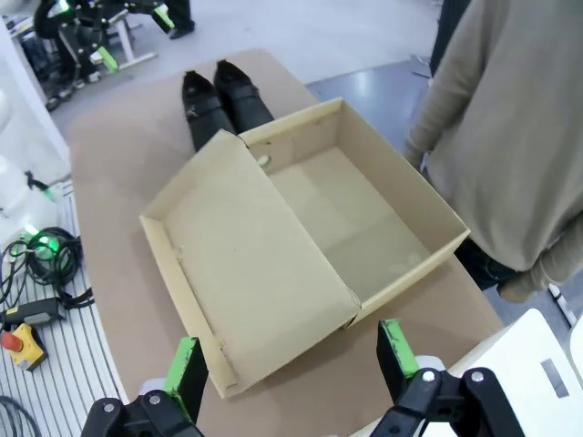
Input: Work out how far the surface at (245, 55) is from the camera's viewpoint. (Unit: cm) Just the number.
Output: 86.7
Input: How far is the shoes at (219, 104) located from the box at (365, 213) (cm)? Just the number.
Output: 35.4
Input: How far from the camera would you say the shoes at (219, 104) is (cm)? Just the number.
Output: 61.6
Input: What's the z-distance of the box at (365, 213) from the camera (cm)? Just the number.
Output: 58.5
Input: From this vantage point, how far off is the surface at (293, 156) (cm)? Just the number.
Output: 62.2
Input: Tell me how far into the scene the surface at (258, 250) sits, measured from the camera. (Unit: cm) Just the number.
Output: 45.5
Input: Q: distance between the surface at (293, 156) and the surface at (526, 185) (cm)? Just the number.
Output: 43.0
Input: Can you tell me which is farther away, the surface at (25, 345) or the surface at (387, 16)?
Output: surface at (387, 16)
